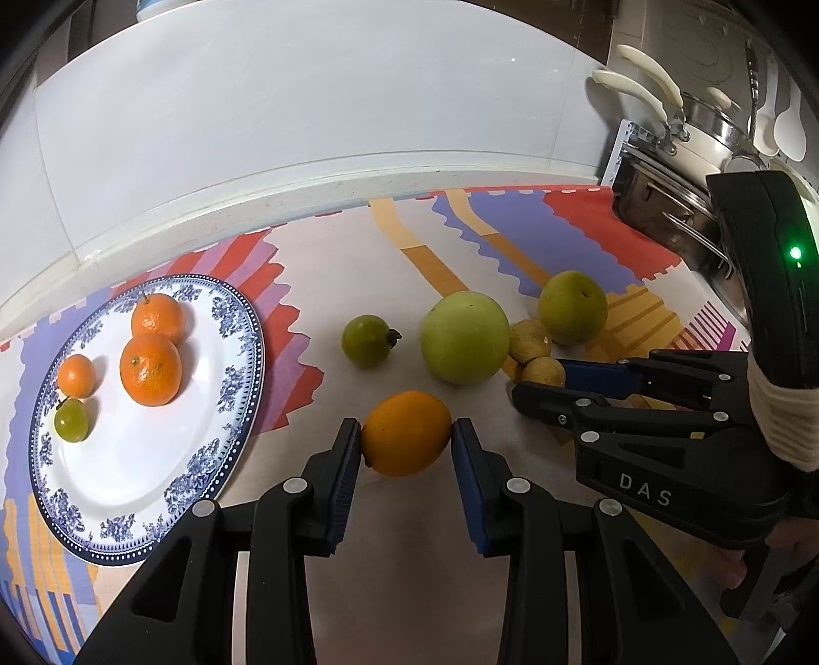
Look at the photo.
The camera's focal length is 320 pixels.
Operator: Does the yellow-green fruit at column 544, row 370 have to move left or right to be centred horizontally in the picture?
Robot: left
Operator: What camera-frame translation would place the big green fruit at column 465, row 333 exactly where the yellow-green fruit at column 544, row 370 is (left/right, up/down, forward/back)?
Robot: right 4.4 cm; down 1.9 cm; forward 0.5 cm
Operator: Is the big green fruit at column 465, row 333 less than 7 cm wide? (yes/no)
Robot: yes
